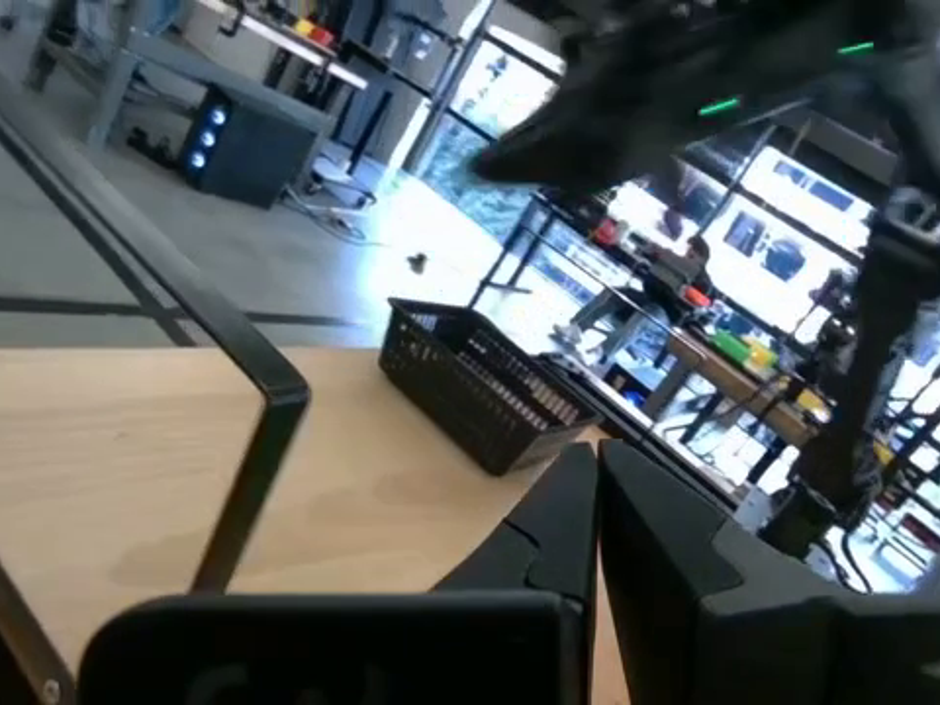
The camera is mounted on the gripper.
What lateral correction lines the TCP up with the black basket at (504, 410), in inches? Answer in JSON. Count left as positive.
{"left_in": 1.3}
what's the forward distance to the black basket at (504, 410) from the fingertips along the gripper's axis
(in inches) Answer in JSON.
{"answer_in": 11.7}
